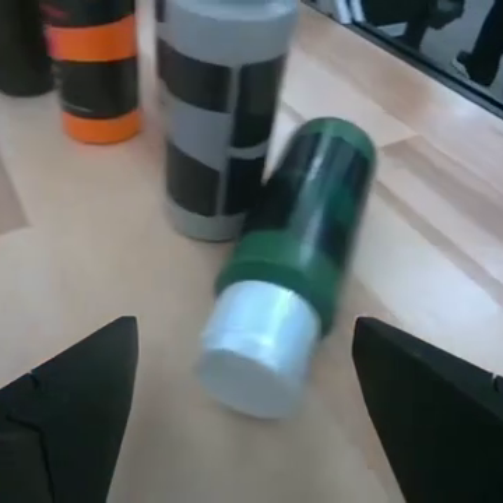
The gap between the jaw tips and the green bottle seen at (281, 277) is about 1.5 cm.
